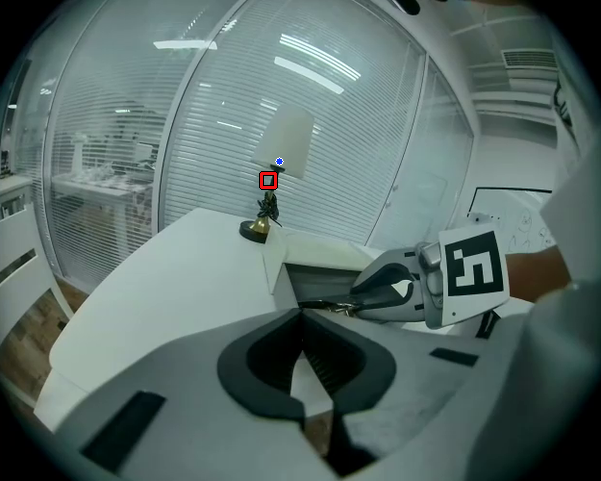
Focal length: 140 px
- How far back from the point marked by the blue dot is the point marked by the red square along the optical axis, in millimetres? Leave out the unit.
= 250
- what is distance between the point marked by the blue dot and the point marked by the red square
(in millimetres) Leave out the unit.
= 269
